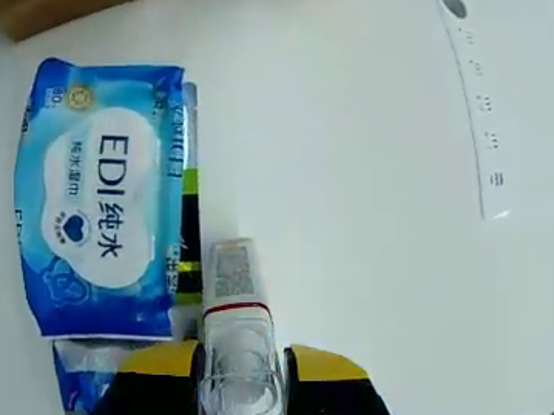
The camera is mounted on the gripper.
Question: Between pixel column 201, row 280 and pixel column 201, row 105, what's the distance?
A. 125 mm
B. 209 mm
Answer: A. 125 mm

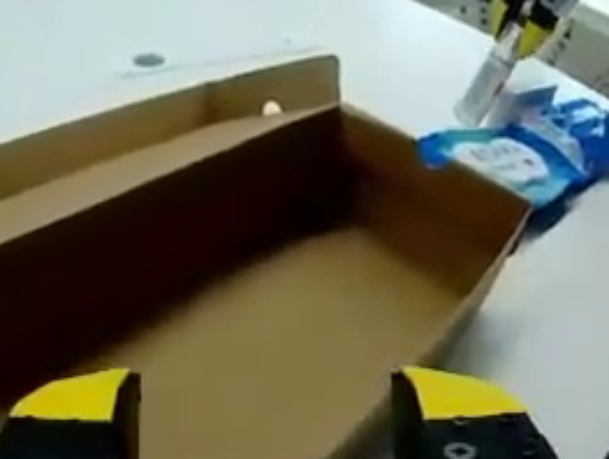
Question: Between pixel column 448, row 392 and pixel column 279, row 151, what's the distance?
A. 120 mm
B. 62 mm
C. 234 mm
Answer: C. 234 mm

